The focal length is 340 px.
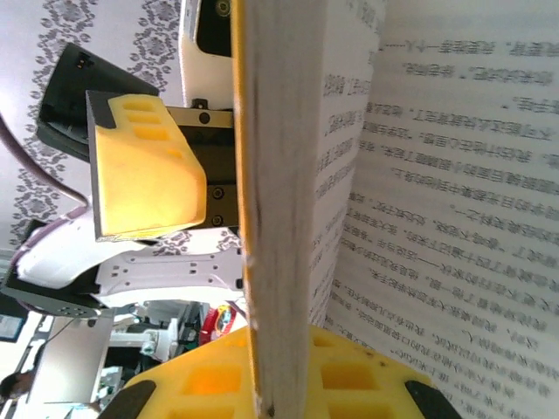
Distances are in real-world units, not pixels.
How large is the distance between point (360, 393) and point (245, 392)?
20mm

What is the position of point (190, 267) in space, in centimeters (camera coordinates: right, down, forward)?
(-11.8, 7.2, 45.8)

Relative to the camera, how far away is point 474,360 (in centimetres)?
9.9

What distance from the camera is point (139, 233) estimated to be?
0.364 ft

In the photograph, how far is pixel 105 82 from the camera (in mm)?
208

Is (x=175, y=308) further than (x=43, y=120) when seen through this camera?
Yes

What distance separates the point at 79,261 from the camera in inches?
14.43

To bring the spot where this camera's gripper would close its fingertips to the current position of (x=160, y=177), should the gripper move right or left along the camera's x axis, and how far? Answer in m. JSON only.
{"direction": "left", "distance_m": 0.036}

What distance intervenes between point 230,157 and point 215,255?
302 mm

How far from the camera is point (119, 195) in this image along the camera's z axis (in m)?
0.10

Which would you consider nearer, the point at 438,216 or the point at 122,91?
the point at 438,216

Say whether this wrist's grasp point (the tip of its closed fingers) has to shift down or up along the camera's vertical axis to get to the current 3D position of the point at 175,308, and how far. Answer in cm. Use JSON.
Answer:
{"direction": "down", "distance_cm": 34.5}

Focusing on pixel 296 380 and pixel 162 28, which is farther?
pixel 162 28

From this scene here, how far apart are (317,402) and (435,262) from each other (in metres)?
0.06

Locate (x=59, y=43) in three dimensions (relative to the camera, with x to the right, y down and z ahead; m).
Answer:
(-0.362, -0.280, 0.559)

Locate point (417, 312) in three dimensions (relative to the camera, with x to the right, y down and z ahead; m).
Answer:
(0.044, 0.032, 0.110)

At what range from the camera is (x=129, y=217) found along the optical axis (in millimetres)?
104

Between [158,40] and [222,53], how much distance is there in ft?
1.69

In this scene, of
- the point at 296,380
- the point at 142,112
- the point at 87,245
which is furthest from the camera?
the point at 87,245

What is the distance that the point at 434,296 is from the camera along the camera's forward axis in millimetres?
105

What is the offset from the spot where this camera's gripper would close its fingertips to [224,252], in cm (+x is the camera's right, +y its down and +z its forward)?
(-7.7, 1.9, 37.7)

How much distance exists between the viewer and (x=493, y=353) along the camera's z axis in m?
0.10

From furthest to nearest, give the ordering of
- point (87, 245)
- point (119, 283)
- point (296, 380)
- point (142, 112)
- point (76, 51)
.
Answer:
point (119, 283), point (87, 245), point (76, 51), point (142, 112), point (296, 380)

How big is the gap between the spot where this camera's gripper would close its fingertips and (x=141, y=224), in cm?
5.4

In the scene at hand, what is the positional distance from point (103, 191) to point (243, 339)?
61 millimetres

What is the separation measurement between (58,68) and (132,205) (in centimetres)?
14.3

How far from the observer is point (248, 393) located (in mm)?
61
